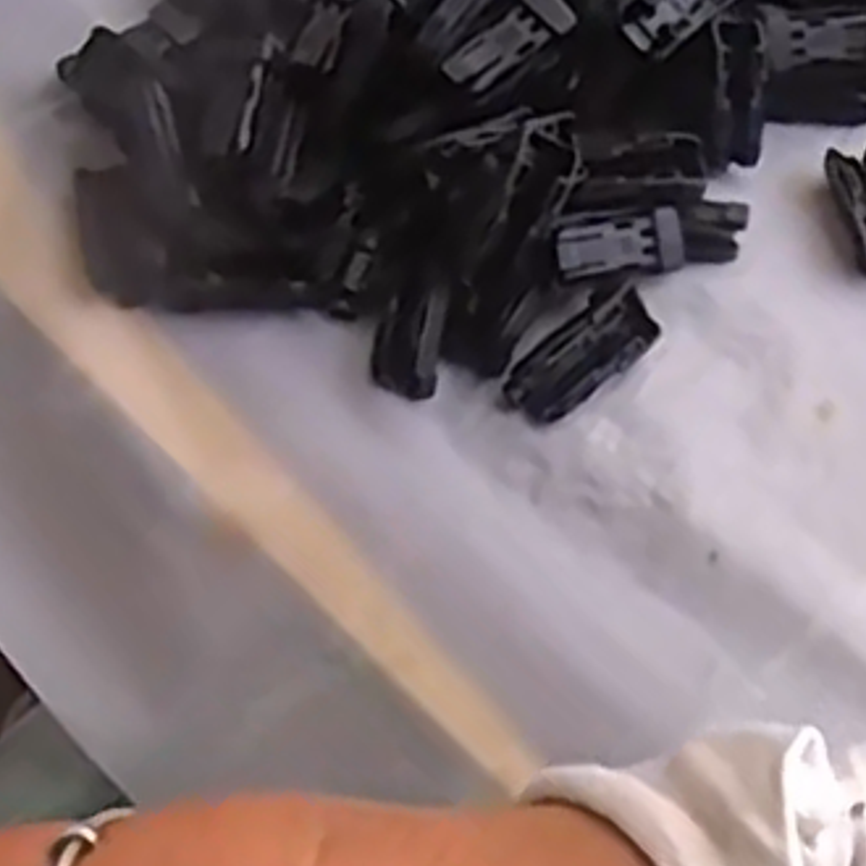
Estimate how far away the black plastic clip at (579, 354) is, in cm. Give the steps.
Opposite edges: (506, 406), (641, 296)
Actual size ≈ 5.1 cm
Size in the image = √((641 - 506)² + (406 - 296)²) = 174 px
Focal length ≈ 1500 px
Distance from the camera = focal length × actual size / size in the image = 1500 × 5.1 / 174 = 44.0 cm
